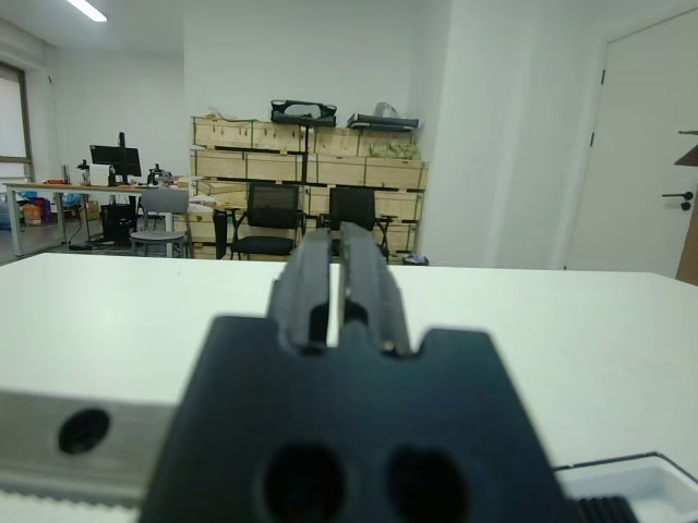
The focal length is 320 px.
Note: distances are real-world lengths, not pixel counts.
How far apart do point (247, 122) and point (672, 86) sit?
2989mm

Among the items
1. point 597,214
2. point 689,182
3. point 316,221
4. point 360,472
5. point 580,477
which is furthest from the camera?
point 316,221

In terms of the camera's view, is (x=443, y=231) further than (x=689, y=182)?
Yes

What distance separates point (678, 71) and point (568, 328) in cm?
227.1

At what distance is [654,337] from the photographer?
421 mm

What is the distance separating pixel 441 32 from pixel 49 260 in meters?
2.928

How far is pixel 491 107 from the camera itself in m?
2.433

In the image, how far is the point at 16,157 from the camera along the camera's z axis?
4.040 meters

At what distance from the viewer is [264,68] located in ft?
9.848

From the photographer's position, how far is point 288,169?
119.94 inches

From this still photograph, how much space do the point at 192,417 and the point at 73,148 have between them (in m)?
5.649

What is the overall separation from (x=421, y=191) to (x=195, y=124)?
84.76 inches

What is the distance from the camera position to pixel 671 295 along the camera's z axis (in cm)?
59.6

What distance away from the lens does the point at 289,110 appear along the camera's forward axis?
9.455 ft

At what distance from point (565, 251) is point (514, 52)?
5.049ft

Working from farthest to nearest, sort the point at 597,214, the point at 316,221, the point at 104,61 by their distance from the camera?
the point at 104,61, the point at 316,221, the point at 597,214

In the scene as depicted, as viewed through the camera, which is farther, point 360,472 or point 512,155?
point 512,155

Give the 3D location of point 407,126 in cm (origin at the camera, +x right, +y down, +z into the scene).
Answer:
(66.6, -122.4, 287.3)

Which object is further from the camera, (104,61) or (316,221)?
(104,61)

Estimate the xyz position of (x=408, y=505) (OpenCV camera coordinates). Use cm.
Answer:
(1.0, 3.3, 4.4)

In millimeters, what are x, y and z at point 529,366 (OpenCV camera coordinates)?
(209, 110, 340)

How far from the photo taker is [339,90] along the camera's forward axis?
3071 mm

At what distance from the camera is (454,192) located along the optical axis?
264.2 centimetres
